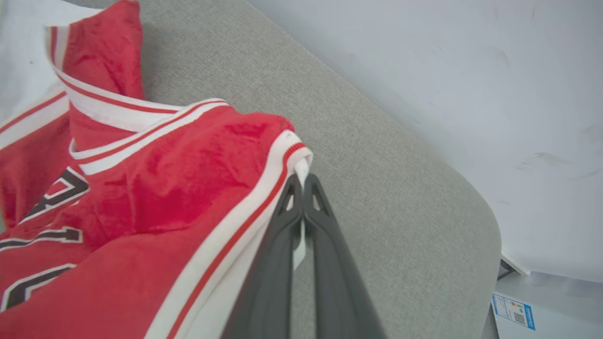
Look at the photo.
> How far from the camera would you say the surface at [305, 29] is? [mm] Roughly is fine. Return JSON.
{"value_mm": 404}
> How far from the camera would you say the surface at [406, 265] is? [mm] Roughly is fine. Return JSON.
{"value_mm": 250}
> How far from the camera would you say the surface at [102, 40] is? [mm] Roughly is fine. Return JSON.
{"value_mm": 174}
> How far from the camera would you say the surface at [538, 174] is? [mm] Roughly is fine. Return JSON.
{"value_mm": 388}
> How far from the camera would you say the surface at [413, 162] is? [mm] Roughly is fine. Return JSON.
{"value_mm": 288}
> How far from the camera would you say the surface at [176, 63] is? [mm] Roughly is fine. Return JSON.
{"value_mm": 209}
